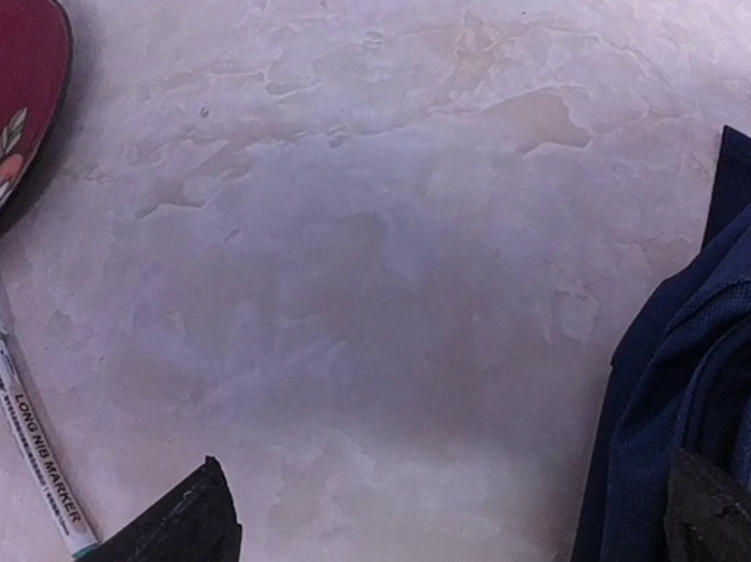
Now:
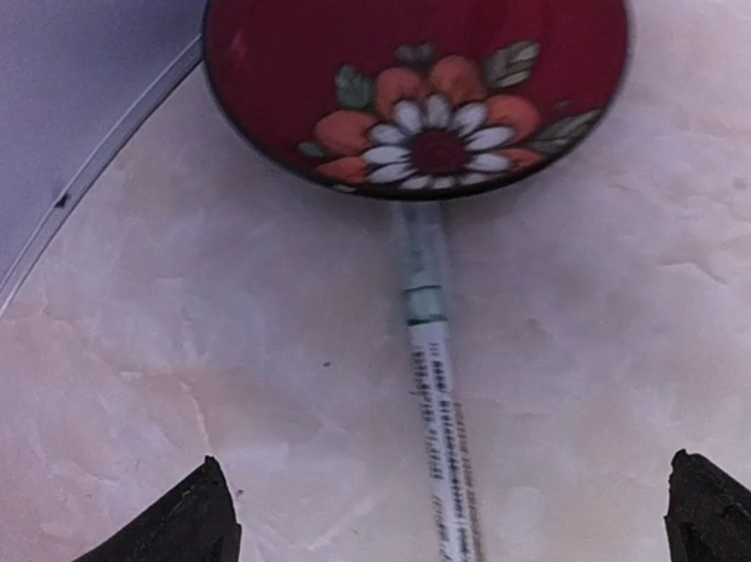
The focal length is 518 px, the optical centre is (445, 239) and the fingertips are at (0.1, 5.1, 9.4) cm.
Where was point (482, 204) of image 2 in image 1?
[11, 243]
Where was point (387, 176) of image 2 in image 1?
out of view
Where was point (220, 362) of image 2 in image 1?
out of view
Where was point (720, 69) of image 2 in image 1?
[184, 27]
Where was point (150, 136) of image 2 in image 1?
out of view
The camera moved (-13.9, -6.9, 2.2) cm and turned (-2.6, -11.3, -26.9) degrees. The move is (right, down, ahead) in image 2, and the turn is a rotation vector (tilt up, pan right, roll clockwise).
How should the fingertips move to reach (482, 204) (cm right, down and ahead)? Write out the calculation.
In image 1: (11, 243)
Lens distortion: too large to triangulate
Estimated depth ~ 17.2 cm
Right of the camera = (x - centre x) * depth / focal length = (482 - 445) * 17.2 / 518 = 1.2 cm
Down from the camera = (y - centre y) * depth / focal length = (204 - 239) * 17.2 / 518 = -1.2 cm
Offset = (right, down, depth) - fingertips = (1.2, -1.2, 17.2) - (0.1, 5.1, 9.4) = (1.1, -6.3, 7.8) cm
Would the fingertips close on that exact spot? no
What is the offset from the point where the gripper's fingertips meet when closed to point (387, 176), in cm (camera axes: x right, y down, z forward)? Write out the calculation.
In image 1: out of view, so can't triangulate
Estimated depth ~ 15.6 cm
Right of the camera = (x - centre x) * depth / focal length = (387 - 445) * 15.6 / 518 = -1.7 cm
Down from the camera = (y - centre y) * depth / focal length = (176 - 239) * 15.6 / 518 = -1.9 cm
Offset = (right, down, depth) - fingertips = (-1.7, -1.9, 15.6) - (0.1, 5.1, 9.4) = (-1.8, -7.0, 6.2) cm
Would the fingertips close on that exact spot? no
